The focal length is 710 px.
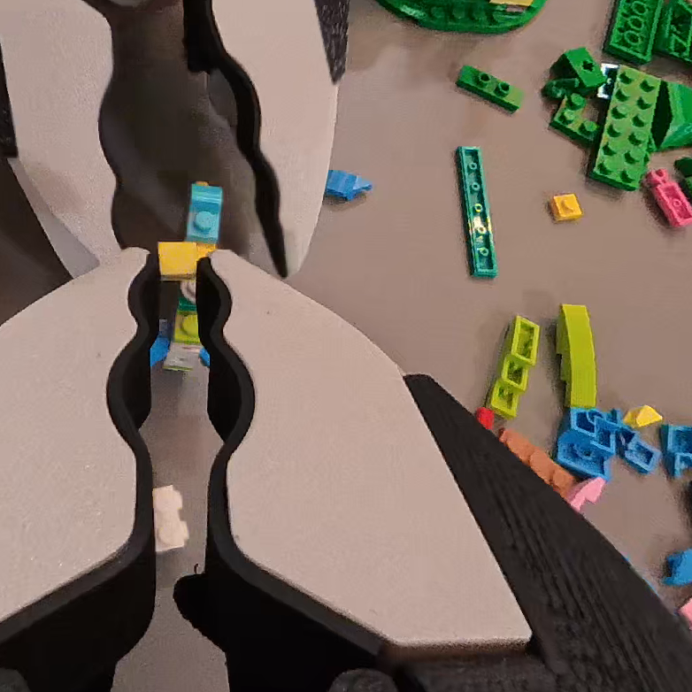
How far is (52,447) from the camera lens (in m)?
0.079

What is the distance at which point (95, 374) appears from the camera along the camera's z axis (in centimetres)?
9.0

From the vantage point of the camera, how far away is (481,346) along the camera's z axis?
243 millimetres

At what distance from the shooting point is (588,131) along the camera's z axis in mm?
277

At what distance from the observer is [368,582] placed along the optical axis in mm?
73

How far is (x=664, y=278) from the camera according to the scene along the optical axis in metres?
0.275

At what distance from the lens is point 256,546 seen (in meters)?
0.073

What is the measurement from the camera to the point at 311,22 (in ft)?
0.584

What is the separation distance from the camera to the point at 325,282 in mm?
231
